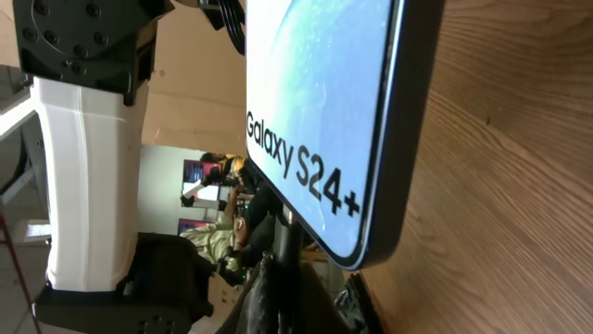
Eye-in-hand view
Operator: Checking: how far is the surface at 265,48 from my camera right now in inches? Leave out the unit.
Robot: 3.4
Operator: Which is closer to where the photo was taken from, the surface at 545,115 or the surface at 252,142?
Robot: surface at 252,142
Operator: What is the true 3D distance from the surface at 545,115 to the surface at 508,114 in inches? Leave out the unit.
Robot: 1.5
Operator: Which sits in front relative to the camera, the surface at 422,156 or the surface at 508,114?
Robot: surface at 508,114
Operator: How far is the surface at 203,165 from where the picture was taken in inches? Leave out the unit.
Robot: 115.8
